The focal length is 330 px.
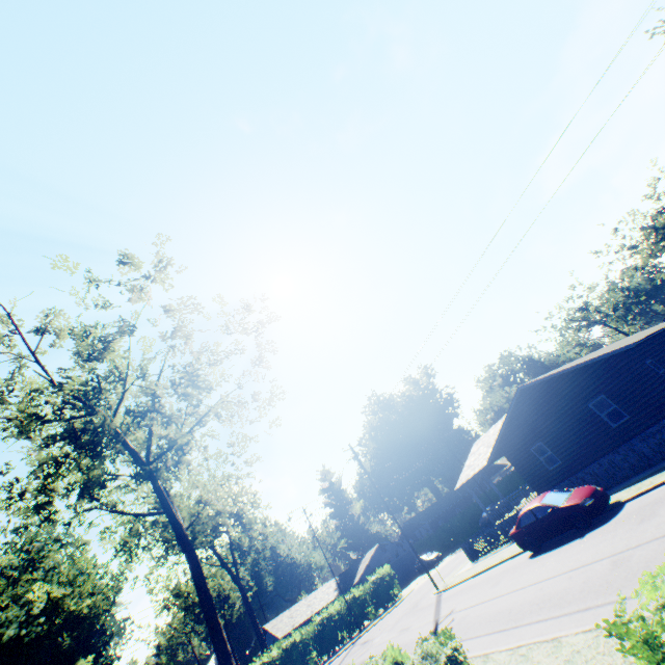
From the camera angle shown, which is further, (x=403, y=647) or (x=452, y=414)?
(x=452, y=414)

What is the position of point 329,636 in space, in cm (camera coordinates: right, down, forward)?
(-24, 2846, 3114)

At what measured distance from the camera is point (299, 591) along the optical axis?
6988 cm

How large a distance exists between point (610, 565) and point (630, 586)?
1.92 m

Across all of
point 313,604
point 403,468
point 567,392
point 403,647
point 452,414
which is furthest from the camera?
point 452,414

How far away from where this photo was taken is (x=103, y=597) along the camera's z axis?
47156 mm

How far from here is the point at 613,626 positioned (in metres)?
2.91

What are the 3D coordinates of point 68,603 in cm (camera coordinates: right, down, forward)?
(-3475, 3556, 4369)

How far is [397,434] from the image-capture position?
74688 millimetres

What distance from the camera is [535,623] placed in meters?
9.18

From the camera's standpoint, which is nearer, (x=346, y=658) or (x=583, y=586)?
(x=583, y=586)

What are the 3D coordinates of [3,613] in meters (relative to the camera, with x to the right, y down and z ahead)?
(-41.20, 35.21, 41.66)

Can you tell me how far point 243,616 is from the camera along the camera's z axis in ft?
182

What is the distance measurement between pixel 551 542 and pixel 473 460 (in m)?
12.7

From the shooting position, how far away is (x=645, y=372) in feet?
58.2

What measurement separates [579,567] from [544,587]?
1332mm

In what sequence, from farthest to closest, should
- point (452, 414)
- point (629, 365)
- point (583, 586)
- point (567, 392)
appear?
point (452, 414) → point (567, 392) → point (629, 365) → point (583, 586)

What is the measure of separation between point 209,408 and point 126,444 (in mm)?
4772

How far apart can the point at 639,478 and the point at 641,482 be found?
1075 mm

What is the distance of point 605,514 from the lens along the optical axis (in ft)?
45.6

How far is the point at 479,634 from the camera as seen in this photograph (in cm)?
1121

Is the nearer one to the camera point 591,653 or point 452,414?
point 591,653

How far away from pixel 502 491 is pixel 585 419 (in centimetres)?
3683
